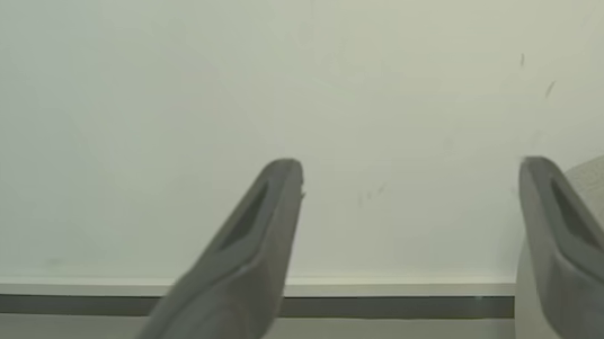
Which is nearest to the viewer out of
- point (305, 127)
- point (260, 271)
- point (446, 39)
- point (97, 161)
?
point (260, 271)

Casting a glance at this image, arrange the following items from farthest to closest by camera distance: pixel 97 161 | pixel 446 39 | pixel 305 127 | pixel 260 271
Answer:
pixel 97 161, pixel 305 127, pixel 446 39, pixel 260 271

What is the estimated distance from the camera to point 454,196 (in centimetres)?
68.1

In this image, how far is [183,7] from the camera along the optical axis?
673mm

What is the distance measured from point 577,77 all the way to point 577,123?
0.187 ft

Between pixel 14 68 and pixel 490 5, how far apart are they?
593 mm

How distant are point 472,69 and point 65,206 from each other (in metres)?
0.595

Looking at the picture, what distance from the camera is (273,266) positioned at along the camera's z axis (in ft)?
0.329

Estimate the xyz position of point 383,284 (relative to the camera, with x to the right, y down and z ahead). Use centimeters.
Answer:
(11.3, 16.1, 76.6)

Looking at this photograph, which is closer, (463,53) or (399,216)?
(463,53)

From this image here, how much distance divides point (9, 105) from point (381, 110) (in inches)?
19.12

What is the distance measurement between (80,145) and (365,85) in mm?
394

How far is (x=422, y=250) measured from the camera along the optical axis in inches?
28.72

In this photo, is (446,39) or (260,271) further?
(446,39)

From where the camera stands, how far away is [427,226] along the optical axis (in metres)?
0.711

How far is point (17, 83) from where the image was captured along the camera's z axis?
78.1 cm

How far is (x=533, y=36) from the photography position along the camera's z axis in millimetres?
569

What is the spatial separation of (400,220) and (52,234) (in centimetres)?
50.7

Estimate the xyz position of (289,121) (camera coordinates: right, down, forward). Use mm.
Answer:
(-14, -60, 700)

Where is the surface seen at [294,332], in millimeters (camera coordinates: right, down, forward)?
(-8, 235, 813)

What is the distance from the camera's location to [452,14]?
1.921ft

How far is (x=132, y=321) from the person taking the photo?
0.888 metres

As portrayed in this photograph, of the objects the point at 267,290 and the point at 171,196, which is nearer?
the point at 267,290
